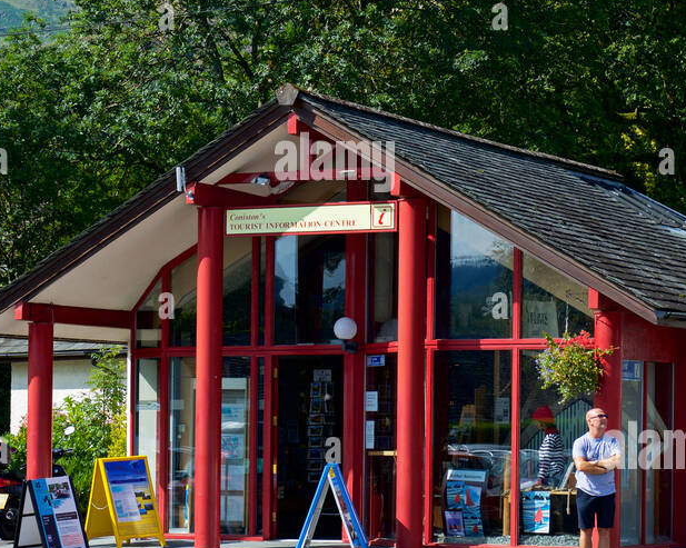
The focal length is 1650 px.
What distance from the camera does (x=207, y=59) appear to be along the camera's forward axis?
33350 millimetres

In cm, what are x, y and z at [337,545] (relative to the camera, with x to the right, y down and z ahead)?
(-6, 313, 1916)

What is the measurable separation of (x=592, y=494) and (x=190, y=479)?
6.80m

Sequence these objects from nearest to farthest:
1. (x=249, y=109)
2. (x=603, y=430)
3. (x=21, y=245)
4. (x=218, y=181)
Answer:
1. (x=603, y=430)
2. (x=218, y=181)
3. (x=249, y=109)
4. (x=21, y=245)

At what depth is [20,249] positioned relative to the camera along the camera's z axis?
41121mm

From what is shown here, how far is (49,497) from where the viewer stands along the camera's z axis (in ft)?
65.5

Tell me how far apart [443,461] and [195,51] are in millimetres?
15710

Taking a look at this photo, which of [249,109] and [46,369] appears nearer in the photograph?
[46,369]

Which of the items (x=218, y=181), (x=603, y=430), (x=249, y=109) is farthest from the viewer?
(x=249, y=109)

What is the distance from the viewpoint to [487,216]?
18.3 metres

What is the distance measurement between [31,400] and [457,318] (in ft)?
19.4

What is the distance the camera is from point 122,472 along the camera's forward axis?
2079 centimetres

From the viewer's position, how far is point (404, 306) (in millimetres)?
19171

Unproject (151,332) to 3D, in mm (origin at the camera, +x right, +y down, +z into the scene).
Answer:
(-2618, 806, 22609)

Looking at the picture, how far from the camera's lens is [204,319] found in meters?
20.2

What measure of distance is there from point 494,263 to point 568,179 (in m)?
5.34

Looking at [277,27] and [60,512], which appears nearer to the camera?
[60,512]

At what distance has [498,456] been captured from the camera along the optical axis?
1915 cm

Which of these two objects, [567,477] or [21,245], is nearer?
[567,477]

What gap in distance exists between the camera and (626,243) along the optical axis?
20612 mm

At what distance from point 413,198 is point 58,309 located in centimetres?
554

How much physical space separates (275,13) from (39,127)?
5517mm

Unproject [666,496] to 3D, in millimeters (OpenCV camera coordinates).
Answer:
(3859, 2649, 19801)
